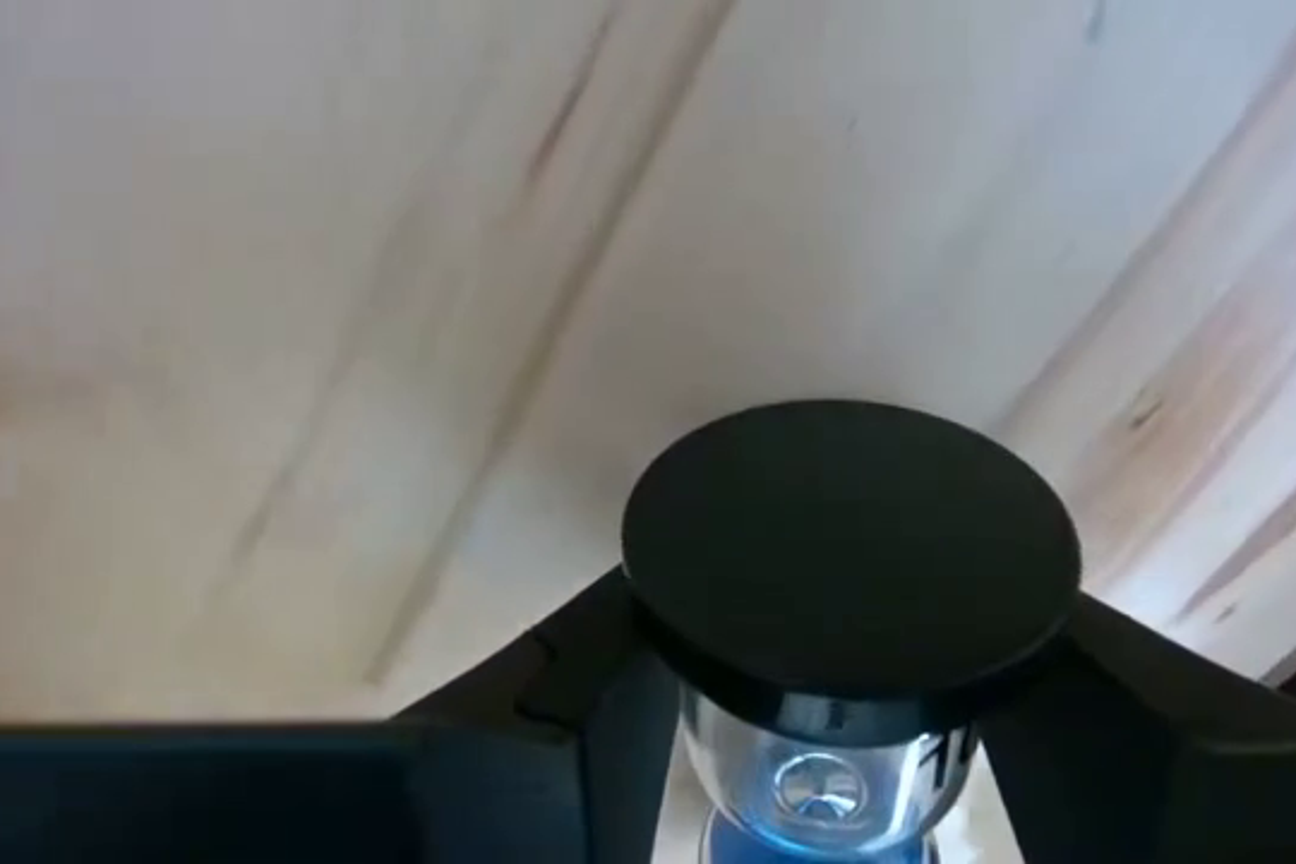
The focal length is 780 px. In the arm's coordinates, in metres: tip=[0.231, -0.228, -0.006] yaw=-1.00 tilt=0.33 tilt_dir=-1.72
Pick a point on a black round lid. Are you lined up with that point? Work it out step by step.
Black round lid: at (855, 562)
Going straight down, the gripper lands at: (823, 570)
Offset right in the image ≈ -0.005 m (as if seen from straight overhead; perspective puts the point's pixel right of the landing spot)
Offset up in the image ≈ 0.020 m
Image right, in the arm's axes = (cos(yaw), sin(yaw)) = (cos(-1.00), sin(-1.00)) = (0.540, -0.841)
Image up, in the arm's axes = (-sin(yaw), cos(yaw)) = (0.841, 0.540)
Move = offset right · image right + offset up · image up = -0.005 · (0.540, -0.841) + 0.020 · (0.841, 0.540) = (0.014, 0.015) m
Goal = tip + move = (0.231, -0.228) + (0.014, 0.015) = (0.245, -0.213) m
Length of the move = √(0.014² + 0.015²) = 0.021 m
Lined up (within 0.02 m)? 0.021 ≥ 0.02, so no
